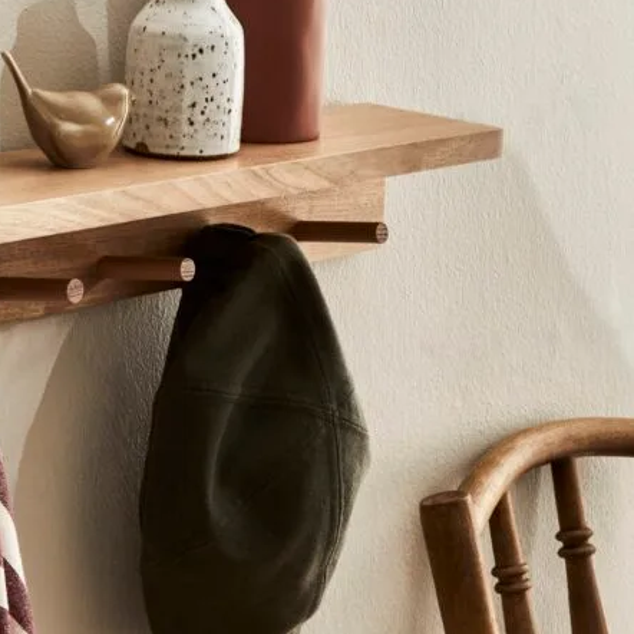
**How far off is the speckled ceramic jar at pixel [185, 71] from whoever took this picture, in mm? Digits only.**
1329

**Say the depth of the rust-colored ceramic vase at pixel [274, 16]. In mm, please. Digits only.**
1382

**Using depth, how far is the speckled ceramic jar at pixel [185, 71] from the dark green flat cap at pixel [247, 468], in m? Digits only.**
0.237

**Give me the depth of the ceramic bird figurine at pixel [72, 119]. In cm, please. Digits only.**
130.0

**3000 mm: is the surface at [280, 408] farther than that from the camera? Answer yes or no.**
No

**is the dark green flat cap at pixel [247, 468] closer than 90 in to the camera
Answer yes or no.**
Yes

